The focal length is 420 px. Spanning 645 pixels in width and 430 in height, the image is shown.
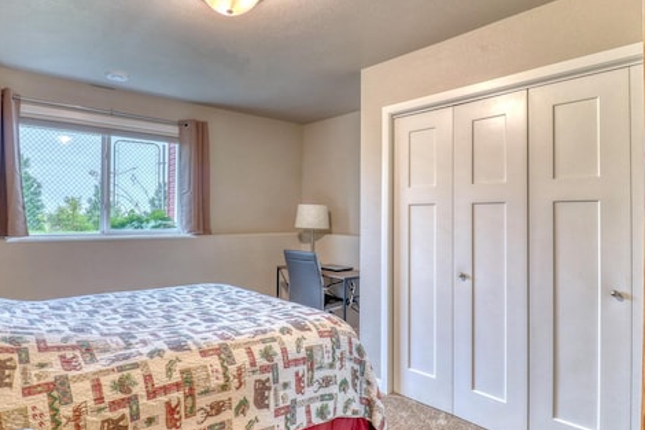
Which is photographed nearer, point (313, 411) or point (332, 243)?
point (313, 411)

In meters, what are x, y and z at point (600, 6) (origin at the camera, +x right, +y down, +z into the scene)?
(1.31, -0.99, 2.09)

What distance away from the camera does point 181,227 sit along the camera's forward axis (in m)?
4.00

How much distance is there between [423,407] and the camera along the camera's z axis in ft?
9.15

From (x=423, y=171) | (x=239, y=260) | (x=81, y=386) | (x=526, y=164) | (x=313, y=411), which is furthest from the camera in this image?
(x=239, y=260)

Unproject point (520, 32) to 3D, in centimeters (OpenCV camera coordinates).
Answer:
(106, -99, 235)

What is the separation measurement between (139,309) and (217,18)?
163 cm

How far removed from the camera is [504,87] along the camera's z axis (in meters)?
2.41

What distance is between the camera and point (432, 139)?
2802 mm

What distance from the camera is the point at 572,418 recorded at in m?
2.22

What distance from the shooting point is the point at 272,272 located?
179 inches

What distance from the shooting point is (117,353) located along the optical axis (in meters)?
1.49

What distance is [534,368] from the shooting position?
2360 millimetres

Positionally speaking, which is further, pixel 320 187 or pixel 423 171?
pixel 320 187

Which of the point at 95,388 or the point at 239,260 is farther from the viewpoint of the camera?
the point at 239,260

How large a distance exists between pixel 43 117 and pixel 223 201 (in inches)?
69.6

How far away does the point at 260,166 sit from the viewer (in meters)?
4.65

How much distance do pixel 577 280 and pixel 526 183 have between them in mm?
558

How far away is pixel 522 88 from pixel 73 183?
3399 millimetres

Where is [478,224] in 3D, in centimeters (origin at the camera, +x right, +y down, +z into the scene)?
(93, 6, 260)

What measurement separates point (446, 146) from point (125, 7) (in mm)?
2021

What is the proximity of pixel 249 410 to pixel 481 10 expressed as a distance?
2241 mm

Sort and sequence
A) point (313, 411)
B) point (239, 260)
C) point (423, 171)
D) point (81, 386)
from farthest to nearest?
point (239, 260)
point (423, 171)
point (313, 411)
point (81, 386)
